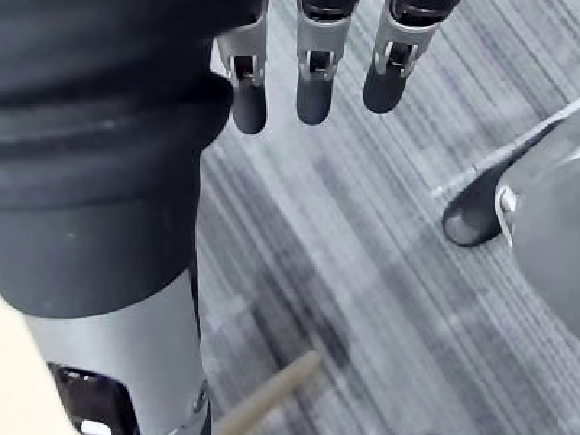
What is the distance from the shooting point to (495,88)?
52.4 centimetres

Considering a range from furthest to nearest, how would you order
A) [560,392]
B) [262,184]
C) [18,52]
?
[262,184] > [560,392] > [18,52]

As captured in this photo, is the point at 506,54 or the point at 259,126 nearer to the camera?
the point at 259,126

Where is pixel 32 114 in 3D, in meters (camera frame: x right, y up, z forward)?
(-0.026, 0.010, 0.045)

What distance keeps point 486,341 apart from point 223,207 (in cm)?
40.6

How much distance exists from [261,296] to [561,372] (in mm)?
394

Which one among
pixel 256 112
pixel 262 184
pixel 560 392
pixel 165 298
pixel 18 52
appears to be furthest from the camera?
pixel 262 184

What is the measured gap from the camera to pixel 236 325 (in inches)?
26.33

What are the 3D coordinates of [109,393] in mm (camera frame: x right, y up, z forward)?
(-26, -25, 66)

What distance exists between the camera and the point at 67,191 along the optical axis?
0.049 m

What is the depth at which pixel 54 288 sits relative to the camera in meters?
0.056

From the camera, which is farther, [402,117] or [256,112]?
[402,117]

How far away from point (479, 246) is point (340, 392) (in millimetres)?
273

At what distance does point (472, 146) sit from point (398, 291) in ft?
0.689

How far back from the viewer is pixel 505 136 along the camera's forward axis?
1.713 feet

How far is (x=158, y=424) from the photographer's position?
0.072m

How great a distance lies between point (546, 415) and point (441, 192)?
289 millimetres

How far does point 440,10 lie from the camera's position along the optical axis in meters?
0.115

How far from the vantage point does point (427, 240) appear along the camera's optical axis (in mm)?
563

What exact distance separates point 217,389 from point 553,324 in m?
0.474

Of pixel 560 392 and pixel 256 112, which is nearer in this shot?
pixel 256 112

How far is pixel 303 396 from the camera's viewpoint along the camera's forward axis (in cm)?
63.3

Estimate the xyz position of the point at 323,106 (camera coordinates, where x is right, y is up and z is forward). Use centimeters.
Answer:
(1.4, 4.8, 18.4)
